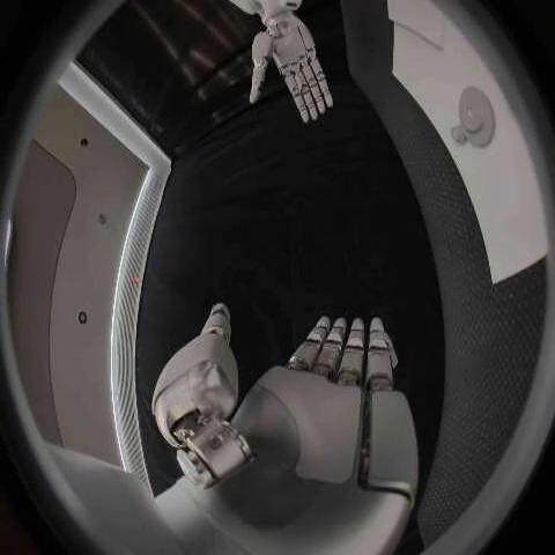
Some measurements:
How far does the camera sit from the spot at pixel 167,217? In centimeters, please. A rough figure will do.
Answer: 114 cm
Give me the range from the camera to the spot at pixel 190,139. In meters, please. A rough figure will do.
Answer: 1.22 m
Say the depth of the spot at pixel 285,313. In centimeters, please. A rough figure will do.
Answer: 62 cm
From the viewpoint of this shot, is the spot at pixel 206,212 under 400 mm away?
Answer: no
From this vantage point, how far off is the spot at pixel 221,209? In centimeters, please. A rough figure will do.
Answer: 87 cm
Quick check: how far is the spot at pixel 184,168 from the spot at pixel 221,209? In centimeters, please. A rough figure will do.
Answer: 85 cm
